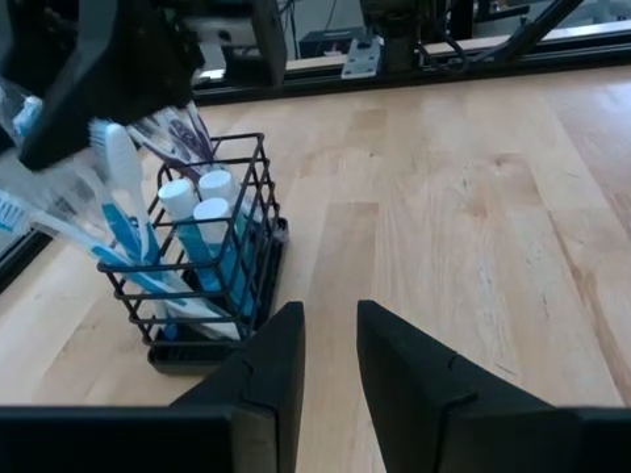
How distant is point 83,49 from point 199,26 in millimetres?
51

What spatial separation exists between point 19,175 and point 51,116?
0.213 feet

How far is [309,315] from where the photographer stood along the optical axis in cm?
32.0

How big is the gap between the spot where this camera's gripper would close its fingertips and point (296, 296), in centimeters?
23.0

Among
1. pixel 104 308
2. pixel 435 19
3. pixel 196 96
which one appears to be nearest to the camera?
pixel 104 308

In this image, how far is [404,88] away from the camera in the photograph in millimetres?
627

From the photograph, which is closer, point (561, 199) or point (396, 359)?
point (396, 359)

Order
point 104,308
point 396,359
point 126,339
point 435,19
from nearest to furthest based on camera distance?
point 396,359, point 126,339, point 104,308, point 435,19

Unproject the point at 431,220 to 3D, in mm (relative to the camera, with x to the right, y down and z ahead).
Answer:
(103, -15, 387)

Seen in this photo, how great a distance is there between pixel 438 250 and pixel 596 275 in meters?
0.108

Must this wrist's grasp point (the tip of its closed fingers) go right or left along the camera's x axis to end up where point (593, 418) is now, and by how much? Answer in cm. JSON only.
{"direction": "right", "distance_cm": 2.0}

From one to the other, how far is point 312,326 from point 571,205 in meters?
0.246

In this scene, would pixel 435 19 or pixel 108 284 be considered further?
pixel 435 19

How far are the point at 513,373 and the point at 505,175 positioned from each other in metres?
0.223

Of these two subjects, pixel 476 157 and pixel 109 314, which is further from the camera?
pixel 476 157

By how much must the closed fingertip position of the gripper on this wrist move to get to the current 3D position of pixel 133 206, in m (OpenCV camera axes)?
(-0.091, -0.034, 0.090)

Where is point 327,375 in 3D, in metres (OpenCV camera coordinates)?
(0.008, 0.091, 0.278)

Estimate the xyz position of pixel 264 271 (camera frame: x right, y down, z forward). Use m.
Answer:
(-0.040, 0.027, 0.330)

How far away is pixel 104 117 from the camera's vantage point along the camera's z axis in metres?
0.183

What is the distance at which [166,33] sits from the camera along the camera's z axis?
0.610ft

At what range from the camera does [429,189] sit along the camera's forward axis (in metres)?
0.424

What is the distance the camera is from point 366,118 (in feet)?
1.868

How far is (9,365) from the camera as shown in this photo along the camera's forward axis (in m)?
0.322

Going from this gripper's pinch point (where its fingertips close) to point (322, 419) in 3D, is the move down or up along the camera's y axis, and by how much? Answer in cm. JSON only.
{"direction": "down", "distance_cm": 9.0}

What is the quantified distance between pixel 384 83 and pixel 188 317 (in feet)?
1.657

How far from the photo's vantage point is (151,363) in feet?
0.935

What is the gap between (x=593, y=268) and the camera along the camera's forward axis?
317mm
